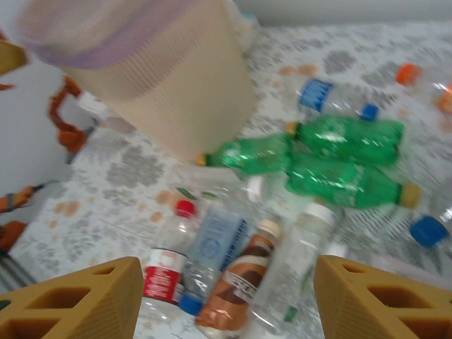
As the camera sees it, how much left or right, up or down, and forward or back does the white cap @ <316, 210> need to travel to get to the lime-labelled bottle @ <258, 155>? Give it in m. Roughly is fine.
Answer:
Left 0.06 metres, up 0.07 metres, forward 0.08 metres
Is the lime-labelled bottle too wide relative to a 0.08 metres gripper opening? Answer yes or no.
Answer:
No
